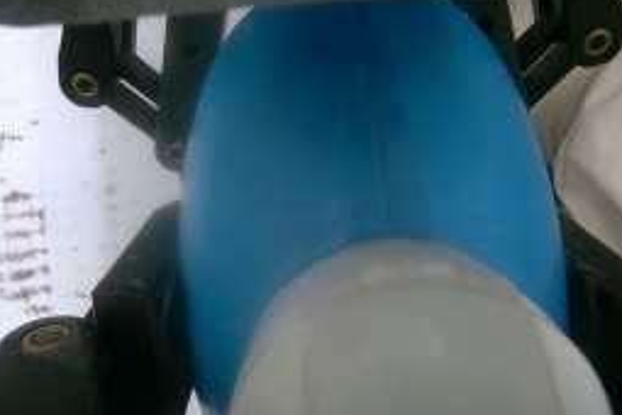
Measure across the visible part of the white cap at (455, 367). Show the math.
True size ≈ 3.8 cm
Edges: (245, 367), (591, 367)
Apparent size = 591 - 245 = 346 px
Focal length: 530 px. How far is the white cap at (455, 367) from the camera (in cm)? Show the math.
Depth = focal length * true size / apparent size = 530 * 3.8 / 346 = 5.8 cm
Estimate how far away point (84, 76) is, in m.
0.10
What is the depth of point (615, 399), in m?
0.07
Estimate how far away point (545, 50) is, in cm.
10.1
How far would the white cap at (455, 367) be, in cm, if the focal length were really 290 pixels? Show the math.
Depth = focal length * true size / apparent size = 290 * 3.8 / 346 = 3.2 cm
